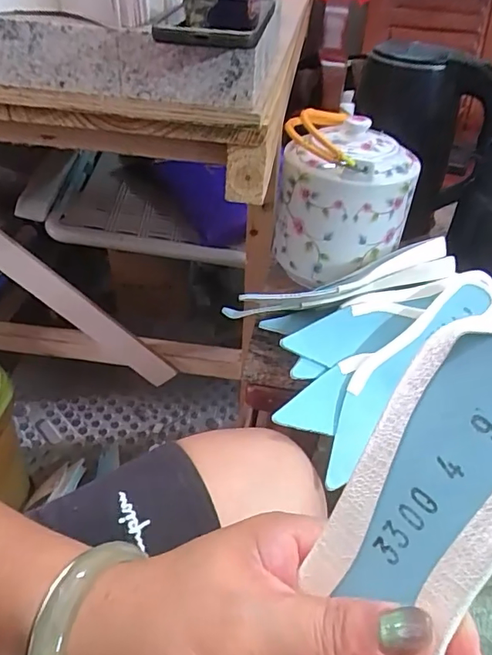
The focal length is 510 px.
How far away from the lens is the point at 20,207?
3.292 ft

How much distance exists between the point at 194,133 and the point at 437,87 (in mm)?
363

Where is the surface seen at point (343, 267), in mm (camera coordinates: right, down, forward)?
(112, -69, 586)

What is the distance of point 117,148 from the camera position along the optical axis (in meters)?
0.515

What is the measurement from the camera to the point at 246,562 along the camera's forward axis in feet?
0.570

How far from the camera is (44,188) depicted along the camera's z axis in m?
0.972

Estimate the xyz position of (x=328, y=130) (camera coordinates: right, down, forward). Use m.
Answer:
(0.094, -0.226, 0.585)

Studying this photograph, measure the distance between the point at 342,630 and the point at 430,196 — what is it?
679 mm

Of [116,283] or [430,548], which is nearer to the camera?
[430,548]

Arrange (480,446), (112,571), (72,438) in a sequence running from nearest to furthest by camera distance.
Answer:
(480,446), (112,571), (72,438)

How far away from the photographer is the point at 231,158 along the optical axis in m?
0.473

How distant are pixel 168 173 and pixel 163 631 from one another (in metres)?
1.152

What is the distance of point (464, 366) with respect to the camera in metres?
0.164

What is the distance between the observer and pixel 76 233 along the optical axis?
1.026 m

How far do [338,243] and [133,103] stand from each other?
25.9cm

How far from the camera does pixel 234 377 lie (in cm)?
93.1

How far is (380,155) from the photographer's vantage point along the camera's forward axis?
54.4 centimetres

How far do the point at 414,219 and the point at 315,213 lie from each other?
0.879 ft

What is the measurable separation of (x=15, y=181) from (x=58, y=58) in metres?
1.148

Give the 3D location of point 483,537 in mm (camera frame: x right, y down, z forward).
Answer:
(70, 61, 149)

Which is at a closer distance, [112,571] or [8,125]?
[112,571]

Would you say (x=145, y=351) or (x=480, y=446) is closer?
(x=480, y=446)

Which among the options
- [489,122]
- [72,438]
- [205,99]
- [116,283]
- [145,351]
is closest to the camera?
[205,99]
